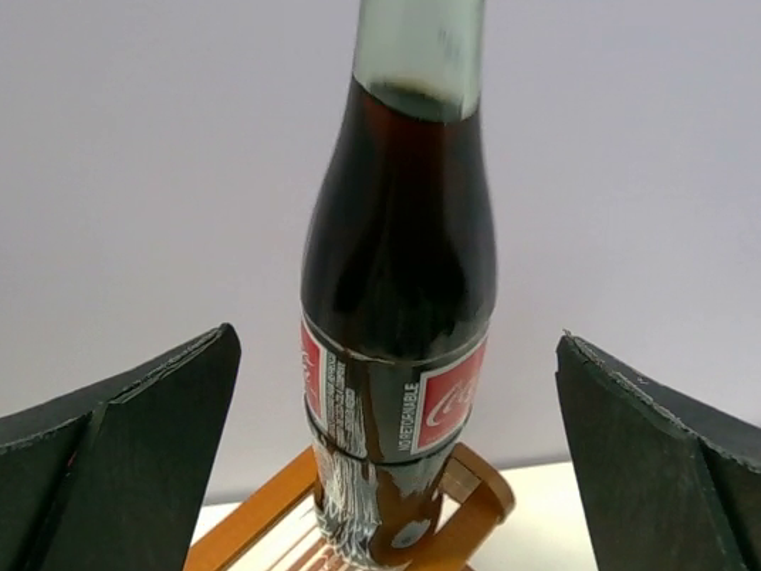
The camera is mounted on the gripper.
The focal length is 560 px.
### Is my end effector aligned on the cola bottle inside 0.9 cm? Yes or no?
no

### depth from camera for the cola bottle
Its depth is about 14 cm.

